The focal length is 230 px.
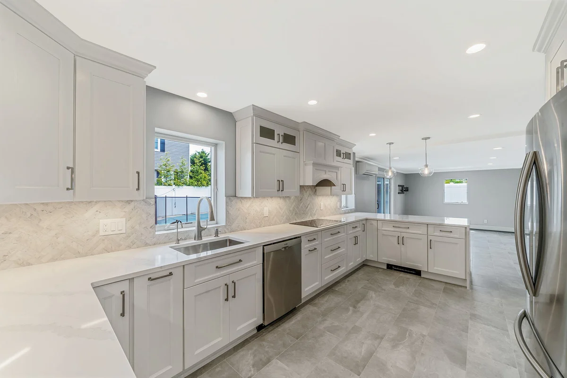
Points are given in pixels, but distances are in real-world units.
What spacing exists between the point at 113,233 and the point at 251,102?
187cm

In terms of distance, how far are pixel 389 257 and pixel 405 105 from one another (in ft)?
8.75

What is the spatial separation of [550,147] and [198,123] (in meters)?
2.66

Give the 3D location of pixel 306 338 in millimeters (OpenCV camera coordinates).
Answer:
(223, 1458, 2248)

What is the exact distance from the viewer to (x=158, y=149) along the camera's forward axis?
239cm

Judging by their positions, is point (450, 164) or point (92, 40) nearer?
point (92, 40)

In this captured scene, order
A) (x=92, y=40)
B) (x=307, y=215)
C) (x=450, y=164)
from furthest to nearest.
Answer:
(x=450, y=164)
(x=307, y=215)
(x=92, y=40)

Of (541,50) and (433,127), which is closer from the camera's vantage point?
(541,50)

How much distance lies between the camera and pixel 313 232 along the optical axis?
3.06m

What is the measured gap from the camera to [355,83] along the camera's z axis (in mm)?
2217

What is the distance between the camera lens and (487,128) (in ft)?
11.9

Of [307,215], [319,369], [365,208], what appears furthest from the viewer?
[365,208]

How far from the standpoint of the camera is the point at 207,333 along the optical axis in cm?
188

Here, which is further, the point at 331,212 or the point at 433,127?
the point at 331,212

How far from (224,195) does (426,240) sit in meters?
3.29

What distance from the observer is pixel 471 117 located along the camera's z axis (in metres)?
3.14

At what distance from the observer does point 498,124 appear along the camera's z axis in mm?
3424

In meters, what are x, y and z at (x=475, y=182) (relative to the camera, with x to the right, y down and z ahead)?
(7.49, -0.26, 9.02)

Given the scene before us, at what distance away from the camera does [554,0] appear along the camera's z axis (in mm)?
1214

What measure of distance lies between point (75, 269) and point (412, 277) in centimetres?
431

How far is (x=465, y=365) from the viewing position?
6.26 ft

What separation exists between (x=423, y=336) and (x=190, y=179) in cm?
294

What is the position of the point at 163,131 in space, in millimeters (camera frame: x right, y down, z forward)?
(-1238, -593, 2377)
